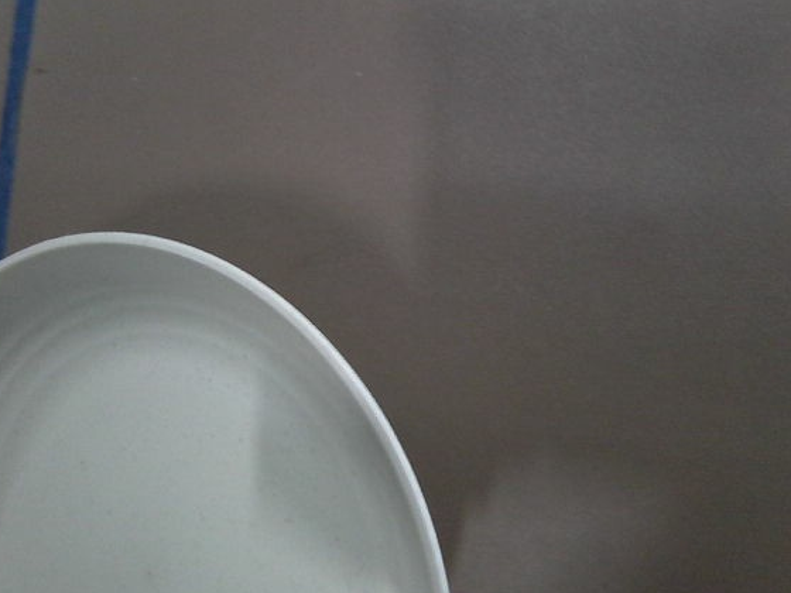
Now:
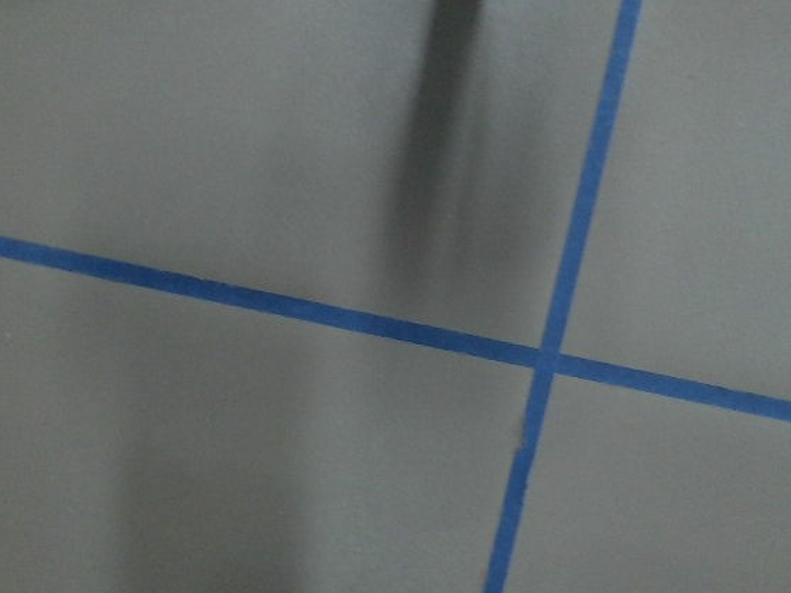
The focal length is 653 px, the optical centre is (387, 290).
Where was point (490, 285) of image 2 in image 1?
out of view
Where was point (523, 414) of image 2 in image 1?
out of view
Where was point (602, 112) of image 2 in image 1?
out of view
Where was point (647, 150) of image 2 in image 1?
out of view
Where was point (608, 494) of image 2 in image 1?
out of view
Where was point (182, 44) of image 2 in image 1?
out of view
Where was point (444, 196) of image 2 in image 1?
out of view
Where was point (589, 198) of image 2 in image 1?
out of view
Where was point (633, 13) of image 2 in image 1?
out of view
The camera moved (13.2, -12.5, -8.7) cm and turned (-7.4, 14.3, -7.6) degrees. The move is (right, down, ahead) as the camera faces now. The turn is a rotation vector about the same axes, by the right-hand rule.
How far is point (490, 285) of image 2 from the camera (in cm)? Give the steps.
In image 1: out of view, so can't triangulate
Estimated depth ~ 30.6 cm
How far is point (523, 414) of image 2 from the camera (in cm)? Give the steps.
In image 1: out of view, so can't triangulate
Estimated depth ~ 30.9 cm
